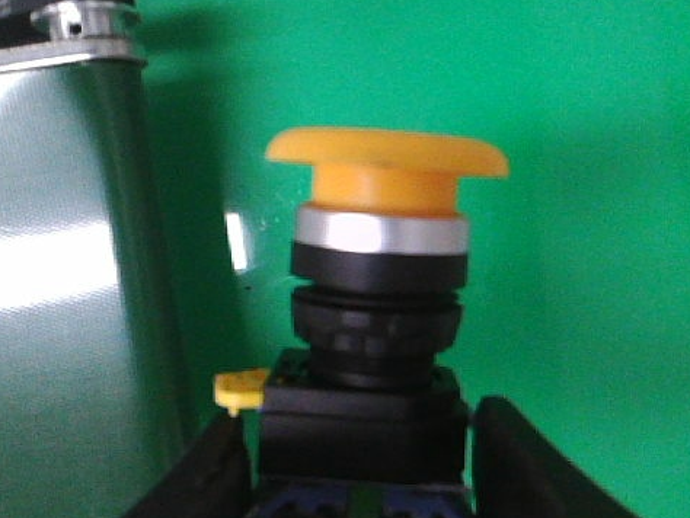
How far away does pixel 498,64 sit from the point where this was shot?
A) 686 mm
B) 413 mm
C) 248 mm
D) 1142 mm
C)
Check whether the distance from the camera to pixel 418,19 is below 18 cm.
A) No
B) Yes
A)
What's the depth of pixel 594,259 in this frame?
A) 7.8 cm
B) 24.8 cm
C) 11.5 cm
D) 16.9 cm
B)
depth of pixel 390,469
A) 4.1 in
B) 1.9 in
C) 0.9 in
A)
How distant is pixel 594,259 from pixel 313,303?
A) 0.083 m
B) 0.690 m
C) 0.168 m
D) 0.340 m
C)
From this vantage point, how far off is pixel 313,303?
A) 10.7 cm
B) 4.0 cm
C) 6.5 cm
A)
